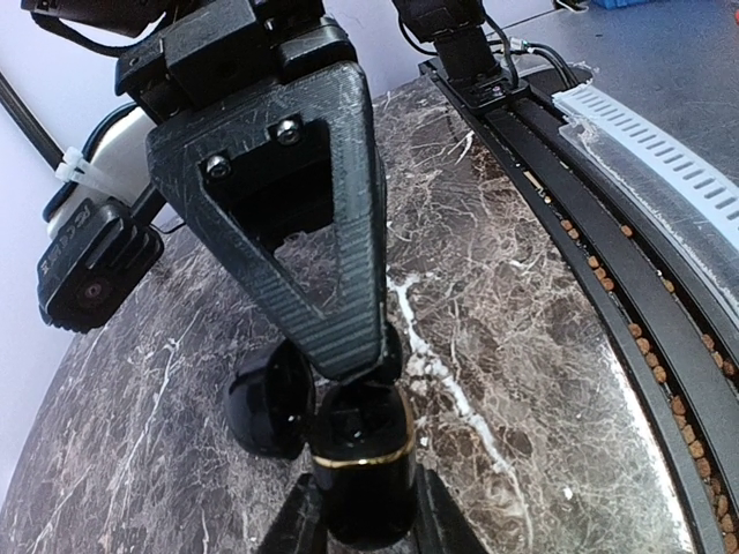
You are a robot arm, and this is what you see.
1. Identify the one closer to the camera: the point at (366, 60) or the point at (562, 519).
point at (562, 519)
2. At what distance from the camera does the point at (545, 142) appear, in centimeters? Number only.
29.1
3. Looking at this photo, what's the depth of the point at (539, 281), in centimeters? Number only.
20.2
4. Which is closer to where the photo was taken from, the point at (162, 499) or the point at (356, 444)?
point at (356, 444)
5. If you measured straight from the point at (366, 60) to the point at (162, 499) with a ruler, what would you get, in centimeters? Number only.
65.8
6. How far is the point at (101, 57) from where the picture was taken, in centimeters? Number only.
55.2
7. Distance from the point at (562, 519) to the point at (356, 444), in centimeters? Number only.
11.0
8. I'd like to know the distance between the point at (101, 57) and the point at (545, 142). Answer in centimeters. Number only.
75.5
